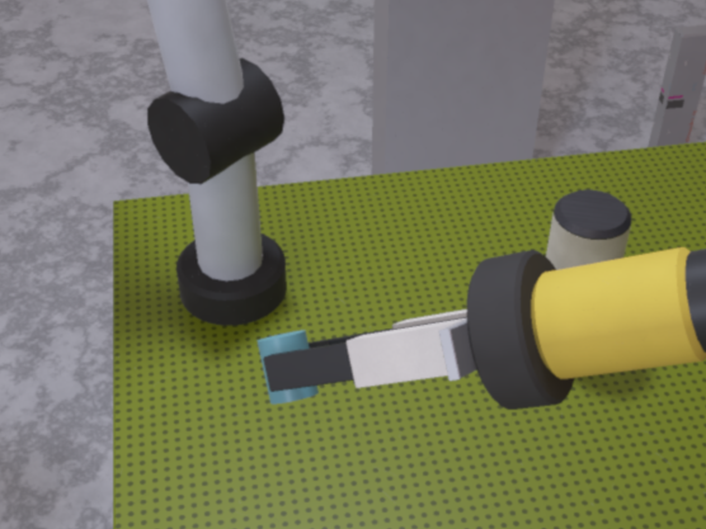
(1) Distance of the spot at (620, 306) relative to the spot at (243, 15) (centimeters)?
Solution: around 251.5 cm
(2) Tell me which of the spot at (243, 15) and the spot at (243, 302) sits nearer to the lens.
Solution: the spot at (243, 302)
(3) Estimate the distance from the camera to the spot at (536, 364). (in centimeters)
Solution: around 49.5 cm
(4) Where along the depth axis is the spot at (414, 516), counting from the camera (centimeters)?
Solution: around 69.4 cm
